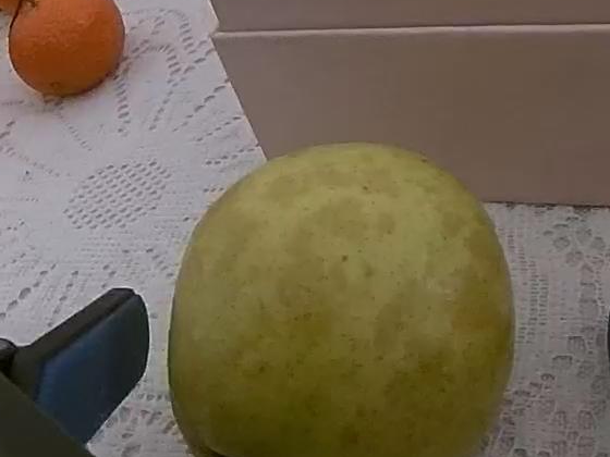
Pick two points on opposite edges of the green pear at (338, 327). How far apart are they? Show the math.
True size: about 4.9 cm
Edge pixels: (169, 327), (514, 327)
Size in the image = 514 - 169 = 345 px
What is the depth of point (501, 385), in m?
0.115
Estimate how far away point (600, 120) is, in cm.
16.2
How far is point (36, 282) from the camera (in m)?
0.205
